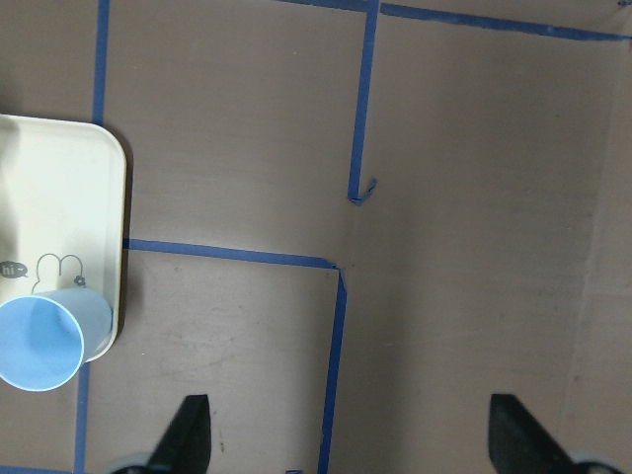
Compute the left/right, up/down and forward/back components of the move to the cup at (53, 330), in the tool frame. left by 26.0 cm; down by 5.7 cm; forward by 25.7 cm
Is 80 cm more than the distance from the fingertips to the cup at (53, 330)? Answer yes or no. yes
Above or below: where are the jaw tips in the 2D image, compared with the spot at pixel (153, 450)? above
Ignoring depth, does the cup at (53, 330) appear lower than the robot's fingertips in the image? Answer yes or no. no
